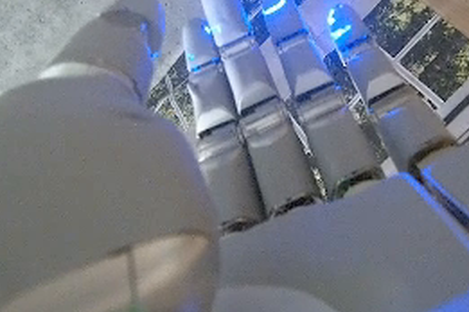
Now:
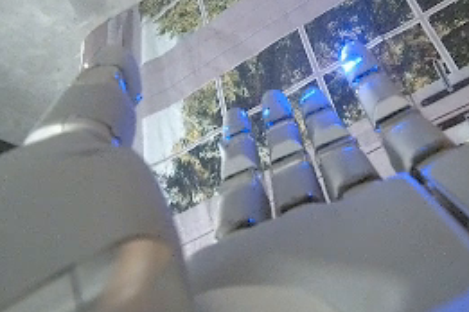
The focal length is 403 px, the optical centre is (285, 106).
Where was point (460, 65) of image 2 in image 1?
[445, 97]
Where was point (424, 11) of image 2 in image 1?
[394, 56]
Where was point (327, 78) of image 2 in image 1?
hidden
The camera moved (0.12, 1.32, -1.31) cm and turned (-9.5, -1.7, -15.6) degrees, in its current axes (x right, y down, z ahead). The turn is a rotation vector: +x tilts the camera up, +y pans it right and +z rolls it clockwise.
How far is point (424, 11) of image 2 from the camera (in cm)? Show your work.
Match in image 1: (394, 56)
Lens distortion: small, but non-square pixels can throw off triangulation
Estimated depth ~ 67.4 cm
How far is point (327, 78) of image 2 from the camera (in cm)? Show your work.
Match in image 1: hidden, so can't triangulate
Estimated depth ~ 70.6 cm
